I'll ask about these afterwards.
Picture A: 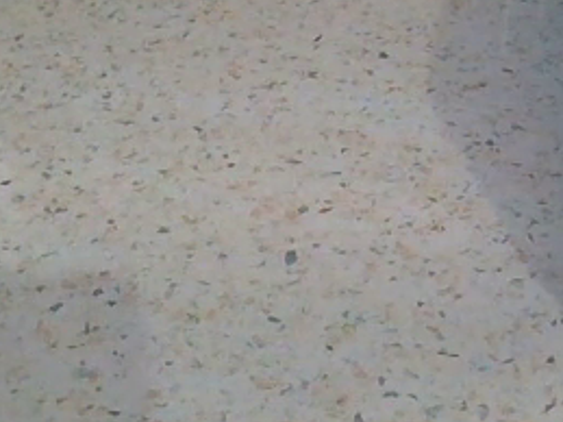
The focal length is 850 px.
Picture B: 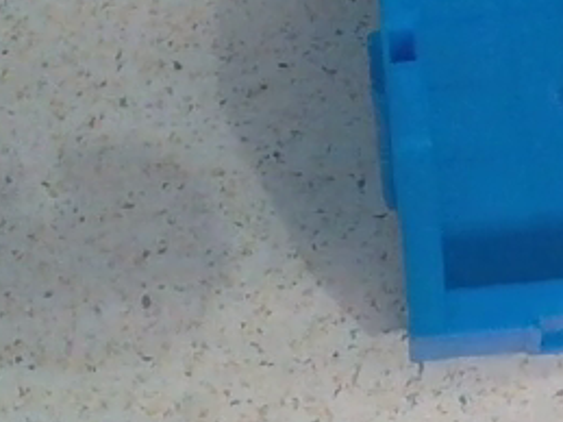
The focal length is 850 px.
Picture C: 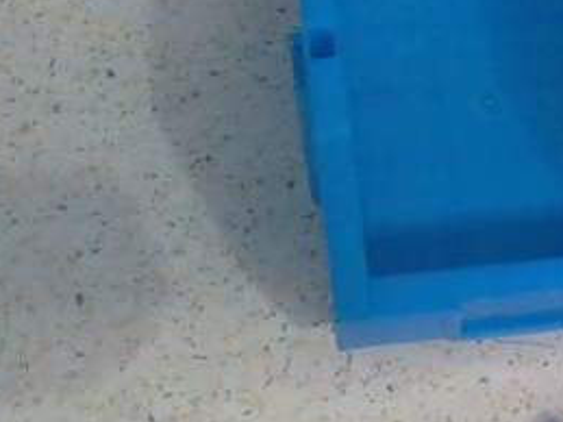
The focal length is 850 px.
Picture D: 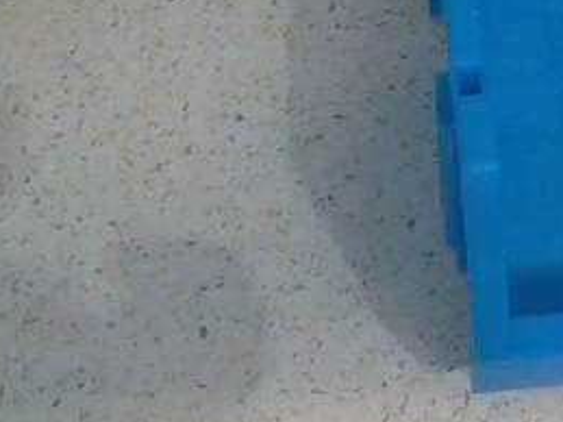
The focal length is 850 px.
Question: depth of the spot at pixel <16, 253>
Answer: 38.2 cm from the camera.

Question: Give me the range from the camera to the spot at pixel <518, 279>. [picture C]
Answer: The depth is 27.3 cm.

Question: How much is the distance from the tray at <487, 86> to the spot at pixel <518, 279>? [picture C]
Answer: I'd say 12.7 cm.

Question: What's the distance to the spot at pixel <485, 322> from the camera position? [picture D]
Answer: I'd say 25.5 cm.

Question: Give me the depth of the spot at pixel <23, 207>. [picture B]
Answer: Close to 36.2 cm.

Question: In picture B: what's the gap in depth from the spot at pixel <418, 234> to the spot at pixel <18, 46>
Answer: 15.8 cm farther.

